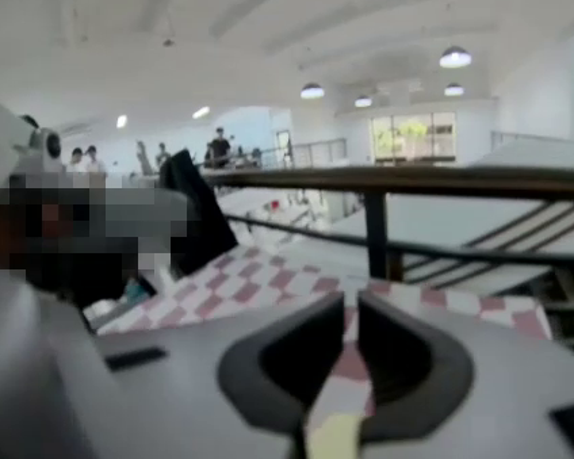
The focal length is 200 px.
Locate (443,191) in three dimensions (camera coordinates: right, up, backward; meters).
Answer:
(0.339, 0.075, -0.352)

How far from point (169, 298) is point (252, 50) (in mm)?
5644

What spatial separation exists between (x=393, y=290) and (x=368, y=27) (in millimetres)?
5026

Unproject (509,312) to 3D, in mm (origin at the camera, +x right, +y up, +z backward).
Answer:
(430, -200, -251)

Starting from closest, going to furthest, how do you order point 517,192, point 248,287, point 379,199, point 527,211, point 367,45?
point 517,192 → point 379,199 → point 248,287 → point 527,211 → point 367,45

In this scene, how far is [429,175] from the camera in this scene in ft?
1.172

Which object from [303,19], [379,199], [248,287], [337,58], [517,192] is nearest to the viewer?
[517,192]

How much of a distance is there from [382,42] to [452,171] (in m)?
5.339

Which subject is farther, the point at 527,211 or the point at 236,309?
the point at 527,211

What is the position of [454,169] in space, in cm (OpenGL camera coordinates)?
(34.7, 11.9, -31.9)

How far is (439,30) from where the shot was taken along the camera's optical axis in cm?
217.3

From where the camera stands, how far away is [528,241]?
3.329ft

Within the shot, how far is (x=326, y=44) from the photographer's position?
3.554 metres

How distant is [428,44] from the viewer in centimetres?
267.2

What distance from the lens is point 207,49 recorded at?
342.0 cm

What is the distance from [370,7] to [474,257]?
14.771ft

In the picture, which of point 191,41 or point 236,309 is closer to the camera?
point 236,309

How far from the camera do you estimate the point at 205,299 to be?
59.8cm

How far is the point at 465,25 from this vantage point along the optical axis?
1.706 metres

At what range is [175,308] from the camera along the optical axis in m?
0.585

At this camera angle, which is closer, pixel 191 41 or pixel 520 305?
pixel 520 305

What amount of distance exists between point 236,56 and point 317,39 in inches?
75.82

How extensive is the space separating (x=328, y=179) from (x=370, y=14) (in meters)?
4.391
